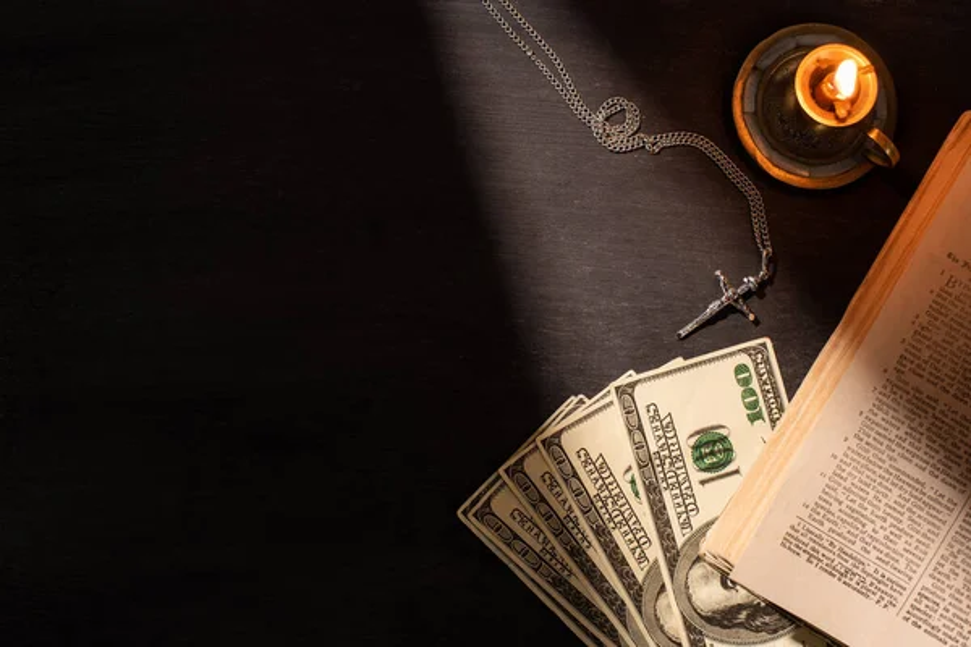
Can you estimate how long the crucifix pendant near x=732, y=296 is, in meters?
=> approx. 0.049m
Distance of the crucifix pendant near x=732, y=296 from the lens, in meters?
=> approx. 0.528m
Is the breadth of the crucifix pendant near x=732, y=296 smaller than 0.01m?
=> no
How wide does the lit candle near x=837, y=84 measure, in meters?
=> approx. 0.030m
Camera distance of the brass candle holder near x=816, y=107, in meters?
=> approx. 0.506m
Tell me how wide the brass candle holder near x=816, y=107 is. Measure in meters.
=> approx. 0.071m
